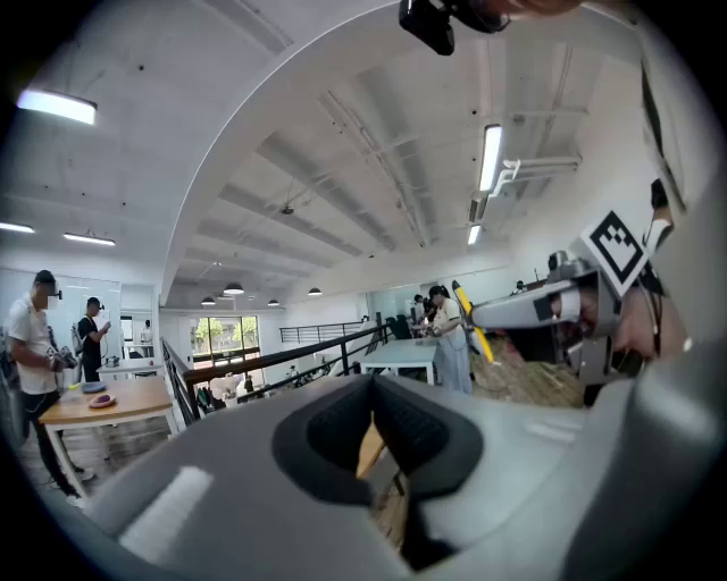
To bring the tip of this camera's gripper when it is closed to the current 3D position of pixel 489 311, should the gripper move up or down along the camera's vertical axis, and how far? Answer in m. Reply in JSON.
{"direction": "up", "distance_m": 0.031}

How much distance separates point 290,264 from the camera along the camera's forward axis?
6.58 m

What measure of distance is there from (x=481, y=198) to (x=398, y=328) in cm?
273.9

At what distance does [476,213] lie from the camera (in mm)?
2783

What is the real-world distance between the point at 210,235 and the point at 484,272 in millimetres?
8003

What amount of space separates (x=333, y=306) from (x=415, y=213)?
4.97 m

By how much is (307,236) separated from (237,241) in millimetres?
1981

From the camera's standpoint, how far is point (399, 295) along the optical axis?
21.995 feet

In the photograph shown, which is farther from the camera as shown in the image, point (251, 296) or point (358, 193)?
point (251, 296)

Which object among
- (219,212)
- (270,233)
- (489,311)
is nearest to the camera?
(489,311)

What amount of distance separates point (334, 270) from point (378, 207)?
402.0cm

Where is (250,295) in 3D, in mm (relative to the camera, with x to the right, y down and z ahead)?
(-4899, 265, 6379)

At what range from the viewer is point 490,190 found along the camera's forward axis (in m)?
2.12

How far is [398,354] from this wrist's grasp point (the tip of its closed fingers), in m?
1.97

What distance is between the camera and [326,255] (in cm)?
666.5

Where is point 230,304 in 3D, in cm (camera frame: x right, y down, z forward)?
(-566.5, 63.8, 595.8)

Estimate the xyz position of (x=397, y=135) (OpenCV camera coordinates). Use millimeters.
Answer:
(403, -2092, 1841)

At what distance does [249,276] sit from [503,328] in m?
8.04

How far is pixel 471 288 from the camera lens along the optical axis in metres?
5.17

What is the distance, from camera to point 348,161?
241.3cm

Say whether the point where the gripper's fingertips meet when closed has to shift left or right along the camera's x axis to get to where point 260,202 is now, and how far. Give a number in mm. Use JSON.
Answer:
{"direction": "left", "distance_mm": 2302}

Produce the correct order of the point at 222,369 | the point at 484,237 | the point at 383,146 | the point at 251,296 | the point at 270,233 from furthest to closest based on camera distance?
the point at 251,296, the point at 484,237, the point at 270,233, the point at 383,146, the point at 222,369

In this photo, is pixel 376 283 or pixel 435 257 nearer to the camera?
pixel 435 257

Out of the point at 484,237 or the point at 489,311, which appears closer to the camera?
the point at 489,311

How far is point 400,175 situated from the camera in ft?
8.51

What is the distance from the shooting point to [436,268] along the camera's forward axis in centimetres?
570.2

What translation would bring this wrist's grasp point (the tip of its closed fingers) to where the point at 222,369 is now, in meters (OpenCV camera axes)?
(-0.908, 0.445, 0.707)
